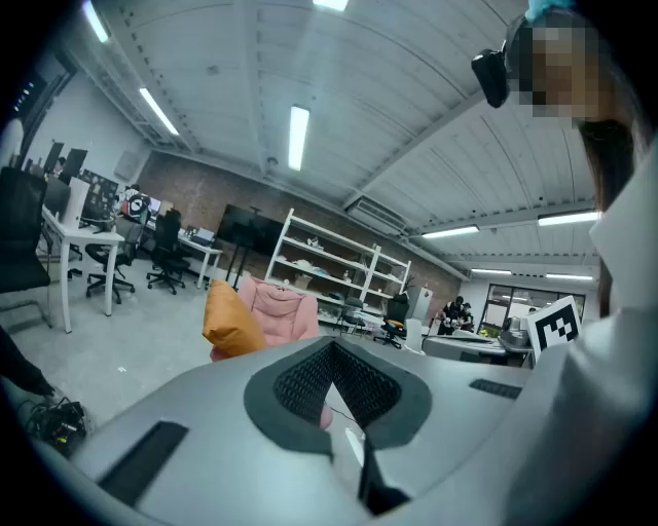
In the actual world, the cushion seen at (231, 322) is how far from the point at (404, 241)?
About 4.40 metres
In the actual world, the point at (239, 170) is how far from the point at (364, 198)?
About 2.93 metres
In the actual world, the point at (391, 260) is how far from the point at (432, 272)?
About 2.47 metres
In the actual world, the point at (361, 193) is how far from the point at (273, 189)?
About 2.01 metres
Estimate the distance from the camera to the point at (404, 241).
About 4.10 metres
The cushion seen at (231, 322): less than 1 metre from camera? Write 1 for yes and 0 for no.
1
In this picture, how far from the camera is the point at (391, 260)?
About 3.49 metres
